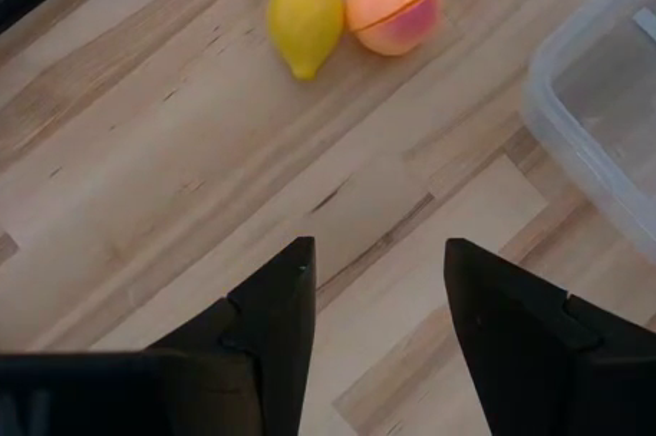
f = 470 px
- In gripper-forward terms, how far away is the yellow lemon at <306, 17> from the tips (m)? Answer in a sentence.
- Along the gripper's pointing direction, the yellow lemon at <306, 17> lies ahead of the fingertips by 0.165m.
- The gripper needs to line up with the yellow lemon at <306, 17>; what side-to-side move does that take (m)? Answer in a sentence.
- Relative to the jaws, the side-to-side position of the yellow lemon at <306, 17> is 0.029m left.
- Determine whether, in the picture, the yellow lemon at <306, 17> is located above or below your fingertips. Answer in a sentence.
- The yellow lemon at <306, 17> appears above the fingertips in the picture.
